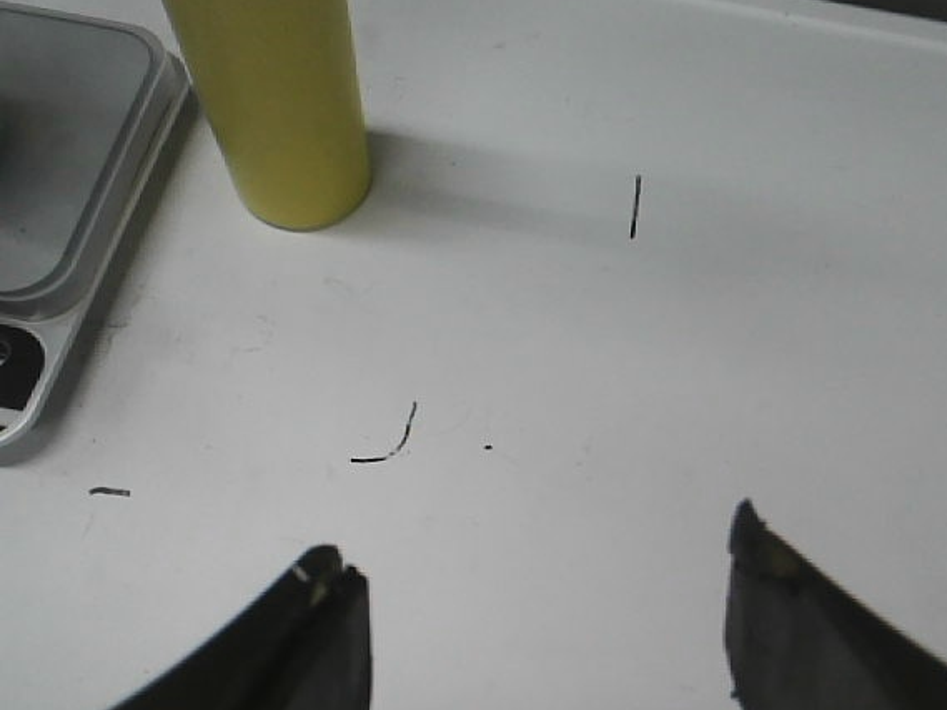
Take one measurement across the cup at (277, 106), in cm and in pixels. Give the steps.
Real span: about 5.9 cm
Edges: (206, 116), (358, 96)
Span in the image = sqrt((358 - 206)^2 + (116 - 96)^2) = 153 px
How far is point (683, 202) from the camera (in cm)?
40.8
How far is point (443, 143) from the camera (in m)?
0.41
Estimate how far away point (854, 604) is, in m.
0.09
